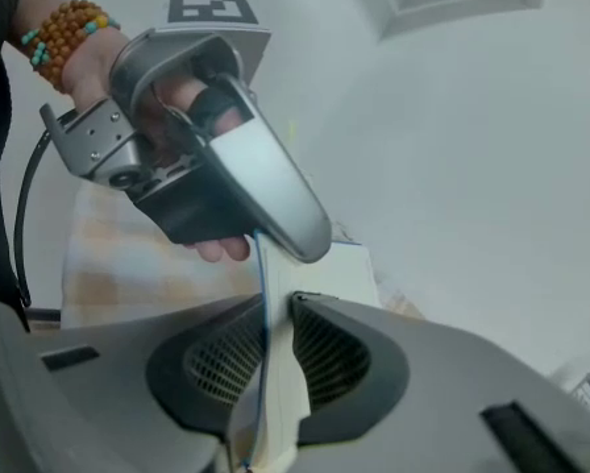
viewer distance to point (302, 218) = 10 centimeters
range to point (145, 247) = 18 centimeters
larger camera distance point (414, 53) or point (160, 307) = Point (414, 53)
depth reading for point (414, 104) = 46 centimeters
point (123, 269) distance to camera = 14 centimeters
